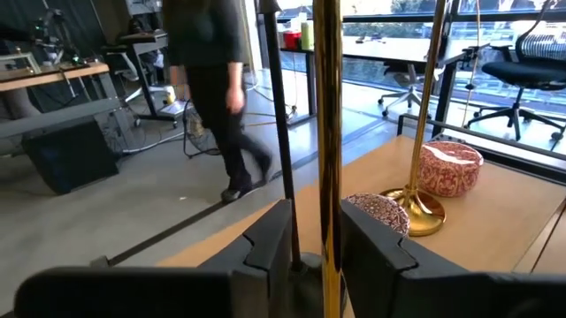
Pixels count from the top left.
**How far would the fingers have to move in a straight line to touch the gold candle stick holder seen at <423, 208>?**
The gold candle stick holder seen at <423, 208> is 8.2 inches away.

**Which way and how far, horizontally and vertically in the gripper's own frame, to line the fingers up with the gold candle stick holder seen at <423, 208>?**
Aligning the claw with the gold candle stick holder seen at <423, 208> in gripper coordinates takes 4.8 inches right and 3.2 inches down.

